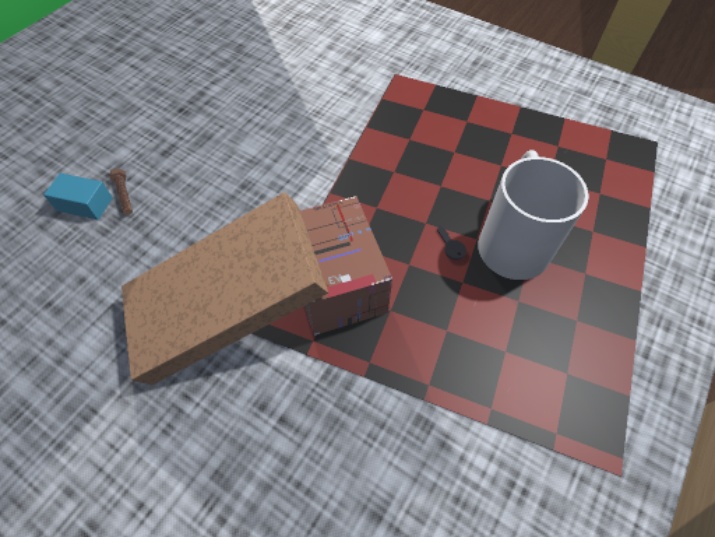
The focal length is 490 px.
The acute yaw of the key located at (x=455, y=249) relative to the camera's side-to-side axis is 48 degrees.
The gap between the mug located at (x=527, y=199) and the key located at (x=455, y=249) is 1.4 cm.
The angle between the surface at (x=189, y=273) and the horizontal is 24 degrees.
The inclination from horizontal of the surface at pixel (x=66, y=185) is 0 degrees.
